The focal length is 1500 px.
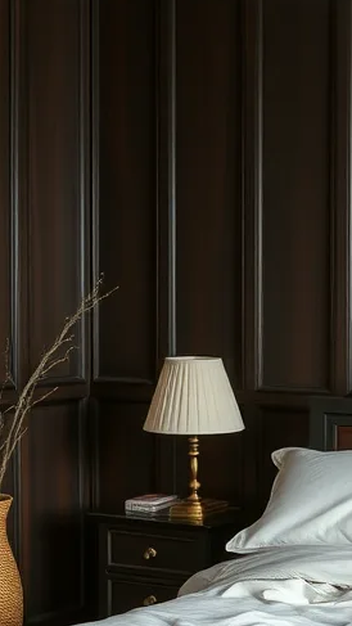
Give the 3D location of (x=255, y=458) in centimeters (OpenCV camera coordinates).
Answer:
(28, 52, 536)

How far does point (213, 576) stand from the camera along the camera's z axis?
432 cm

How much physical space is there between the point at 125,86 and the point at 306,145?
2.75 feet

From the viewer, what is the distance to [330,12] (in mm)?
5166

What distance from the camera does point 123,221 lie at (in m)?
5.70

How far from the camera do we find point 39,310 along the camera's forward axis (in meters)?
5.54

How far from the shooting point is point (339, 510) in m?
4.41

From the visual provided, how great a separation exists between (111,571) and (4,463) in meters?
0.61

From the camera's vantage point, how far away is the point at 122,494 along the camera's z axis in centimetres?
571

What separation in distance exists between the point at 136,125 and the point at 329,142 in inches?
33.2

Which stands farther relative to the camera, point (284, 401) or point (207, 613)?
point (284, 401)

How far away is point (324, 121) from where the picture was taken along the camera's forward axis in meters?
5.20

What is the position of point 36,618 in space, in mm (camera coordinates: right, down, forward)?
(-516, 1131, 5548)

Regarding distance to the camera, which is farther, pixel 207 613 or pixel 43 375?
pixel 43 375

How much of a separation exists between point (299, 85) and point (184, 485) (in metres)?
1.52

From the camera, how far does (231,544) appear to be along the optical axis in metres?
4.55

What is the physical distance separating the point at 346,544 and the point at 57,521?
64.3 inches

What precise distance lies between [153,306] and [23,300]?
19.7 inches

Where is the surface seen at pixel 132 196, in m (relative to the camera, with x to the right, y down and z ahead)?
(-0.16, -0.44, 5.67)

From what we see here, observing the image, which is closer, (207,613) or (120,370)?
(207,613)

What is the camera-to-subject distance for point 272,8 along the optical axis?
5.30 meters
